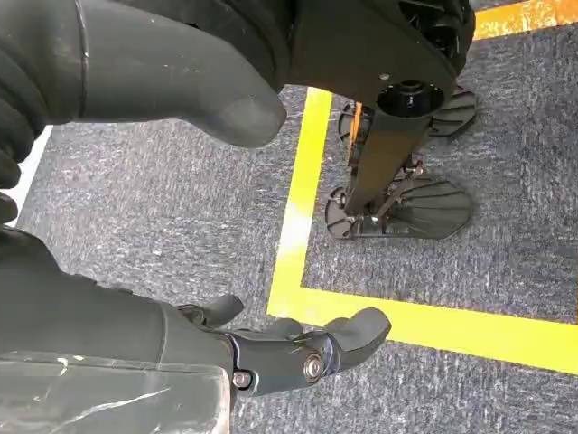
Which sits in front relative to the camera, pixel column 293, row 29 or pixel column 371, row 118?
A: pixel column 371, row 118
B: pixel column 293, row 29
Answer: B
Of the two, pixel column 400, row 71 and pixel column 62, row 203, which is closest to the camera?
A: pixel column 400, row 71
B: pixel column 62, row 203
Answer: A
How far is pixel column 309, row 250 from where the picture was taken?
A: 0.664m
B: 0.376m
Answer: A
Estimate the camera's range to pixel column 508, row 261.
A: 0.521m
B: 0.301m
Answer: A
